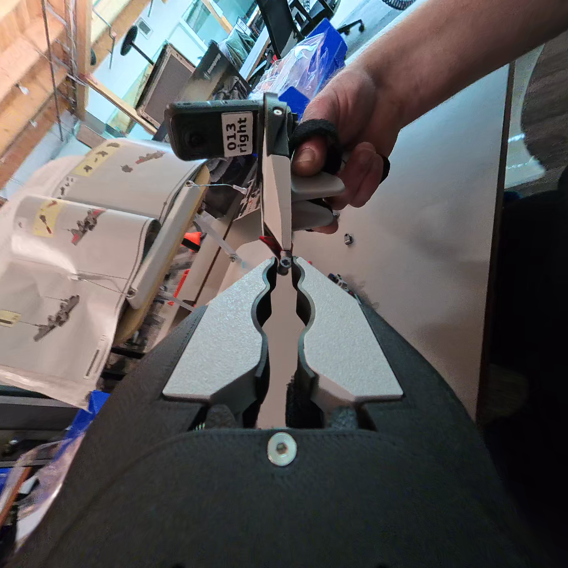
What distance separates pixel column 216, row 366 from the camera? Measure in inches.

That's 2.8 in.

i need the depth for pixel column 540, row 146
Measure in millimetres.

Estimated at 898 mm.

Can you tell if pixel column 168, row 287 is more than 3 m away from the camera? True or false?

true

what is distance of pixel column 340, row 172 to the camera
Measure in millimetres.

Maybe 201 mm.

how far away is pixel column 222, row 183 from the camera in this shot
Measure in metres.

Roughly 0.741 m.

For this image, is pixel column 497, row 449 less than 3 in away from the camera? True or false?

false

